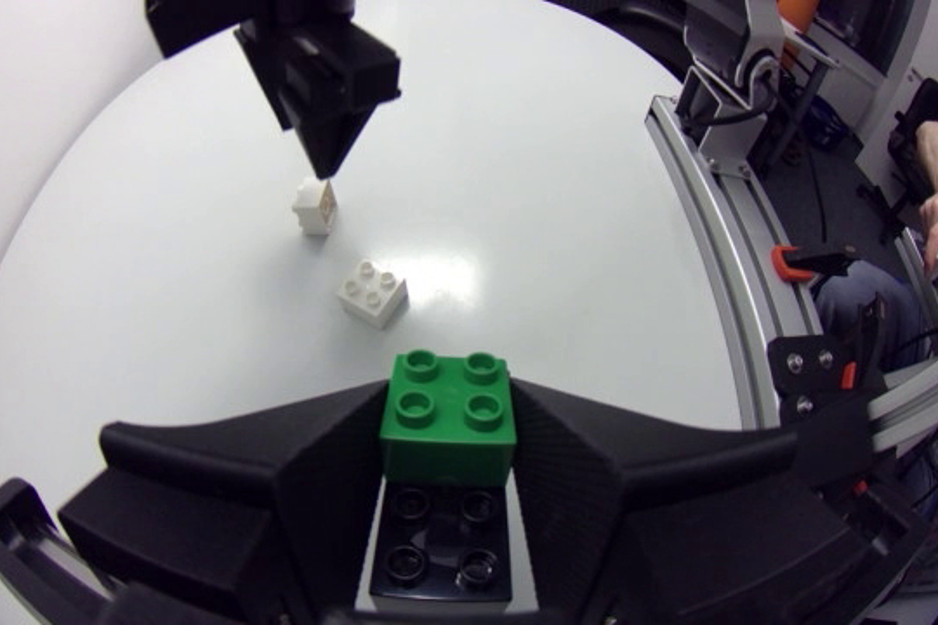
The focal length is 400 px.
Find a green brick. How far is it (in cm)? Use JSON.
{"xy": [447, 434], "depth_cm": 8.2}
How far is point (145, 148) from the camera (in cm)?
36.8
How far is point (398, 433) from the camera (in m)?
0.083
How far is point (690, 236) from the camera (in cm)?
28.0
